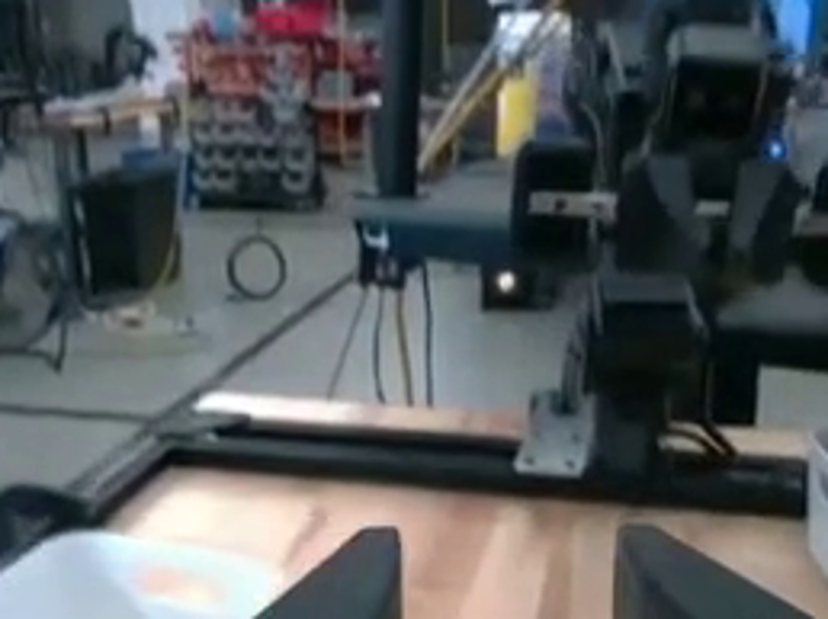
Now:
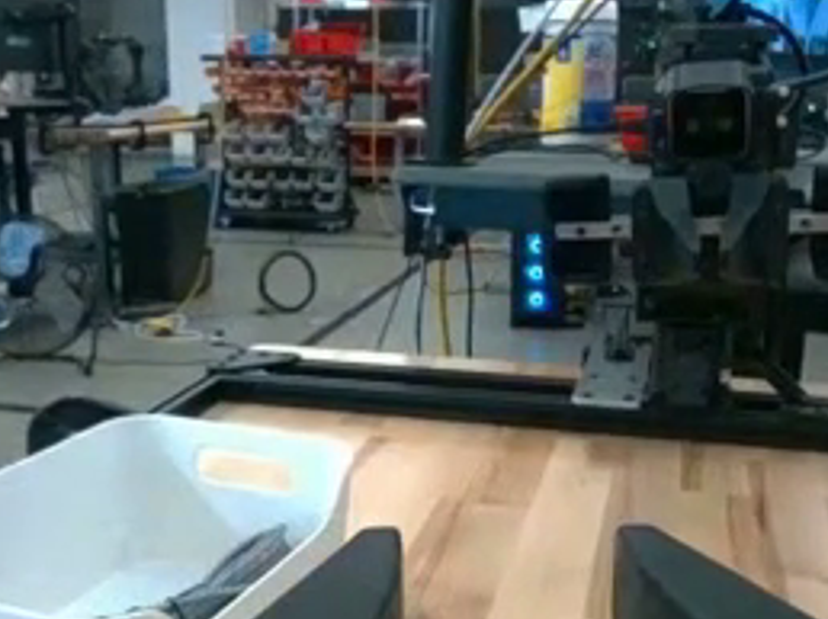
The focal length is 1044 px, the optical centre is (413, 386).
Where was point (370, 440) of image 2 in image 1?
[313, 515]
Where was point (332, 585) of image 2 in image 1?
on the gripper
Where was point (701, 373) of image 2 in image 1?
[642, 436]
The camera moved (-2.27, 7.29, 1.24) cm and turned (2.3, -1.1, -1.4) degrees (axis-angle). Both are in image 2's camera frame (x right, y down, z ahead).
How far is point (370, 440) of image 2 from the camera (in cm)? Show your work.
Match in image 1: (313, 515)
Lens distortion: small
Corrected for the turn = (313, 515) rotated by (-2.3, 1.1, 1.4) degrees = (329, 555)
Shift in y = 555 - 440 = 115 px
Pixels from centre = 555 - 386 = 169 px
Depth = (focal length × move down - pixels from centre × move ahead) / shift = (1044 × 7.29 - 169 × 1.24) / 115 = (7610.76 - 209.56) / 115 = 7401.2 / 115 = 64.4 cm
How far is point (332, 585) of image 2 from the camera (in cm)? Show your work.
Match in image 1: it moves with the camera, so can't triangulate
Depth ≈ 8.8 cm
